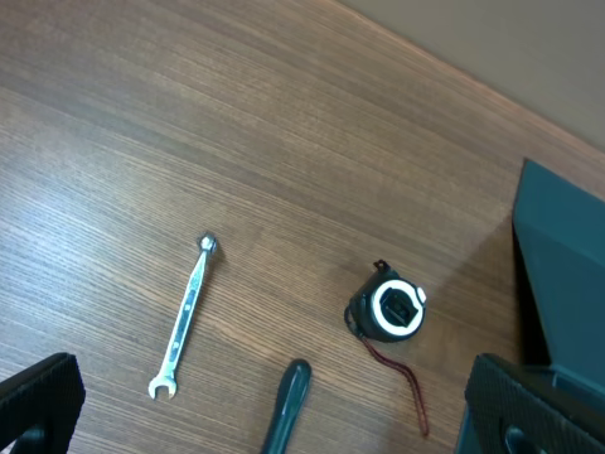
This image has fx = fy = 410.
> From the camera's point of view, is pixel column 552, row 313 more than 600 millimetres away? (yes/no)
No.
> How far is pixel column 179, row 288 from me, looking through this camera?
About 323 millimetres.
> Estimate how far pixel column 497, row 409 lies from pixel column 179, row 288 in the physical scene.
About 275 millimetres.
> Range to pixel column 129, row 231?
About 324 millimetres.
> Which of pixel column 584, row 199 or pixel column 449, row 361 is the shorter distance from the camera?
Pixel column 449, row 361.
